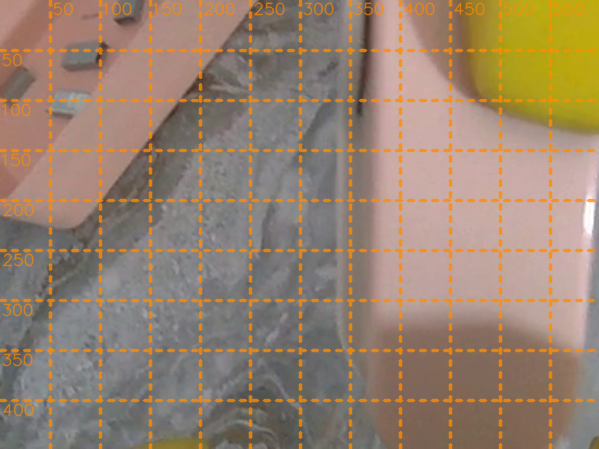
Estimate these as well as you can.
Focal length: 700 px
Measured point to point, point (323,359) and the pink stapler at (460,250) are 8 in apart.
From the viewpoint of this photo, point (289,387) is 10 in away.
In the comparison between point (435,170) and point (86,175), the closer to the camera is point (435,170).
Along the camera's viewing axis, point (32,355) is 13 in out.
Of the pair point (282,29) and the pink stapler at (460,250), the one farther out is point (282,29).
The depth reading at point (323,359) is 10 in.
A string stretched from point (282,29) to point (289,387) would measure 6 in.
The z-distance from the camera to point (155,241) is 12 in.
